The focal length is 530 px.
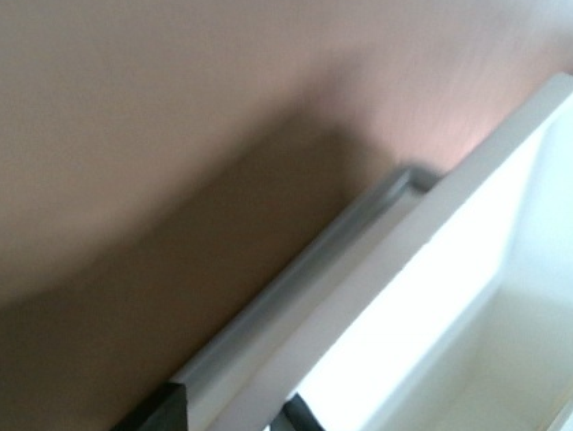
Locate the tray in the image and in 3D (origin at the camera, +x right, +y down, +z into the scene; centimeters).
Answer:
(531,215), at (12.5, 0.0, 27.6)

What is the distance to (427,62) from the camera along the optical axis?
27.8cm

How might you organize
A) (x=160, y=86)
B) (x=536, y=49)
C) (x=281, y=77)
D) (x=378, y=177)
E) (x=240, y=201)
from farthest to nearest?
(x=536, y=49)
(x=378, y=177)
(x=240, y=201)
(x=281, y=77)
(x=160, y=86)

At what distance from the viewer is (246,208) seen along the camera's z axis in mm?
231

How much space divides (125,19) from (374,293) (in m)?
0.10

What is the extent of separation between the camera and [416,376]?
0.30 metres

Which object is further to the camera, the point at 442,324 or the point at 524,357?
the point at 524,357

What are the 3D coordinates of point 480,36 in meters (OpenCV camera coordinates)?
(0.112, -0.103, 0.308)

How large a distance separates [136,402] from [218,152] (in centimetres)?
13.5

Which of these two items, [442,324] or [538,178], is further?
[442,324]

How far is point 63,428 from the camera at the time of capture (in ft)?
0.73

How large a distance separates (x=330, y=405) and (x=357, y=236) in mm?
88

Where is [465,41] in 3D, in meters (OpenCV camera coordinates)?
(0.100, -0.097, 0.299)

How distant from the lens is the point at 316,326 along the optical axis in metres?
0.15

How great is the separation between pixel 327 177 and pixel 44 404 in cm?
16.2

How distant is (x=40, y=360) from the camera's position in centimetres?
18.8

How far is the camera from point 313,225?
0.938 ft

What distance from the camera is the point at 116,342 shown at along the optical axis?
0.21 meters
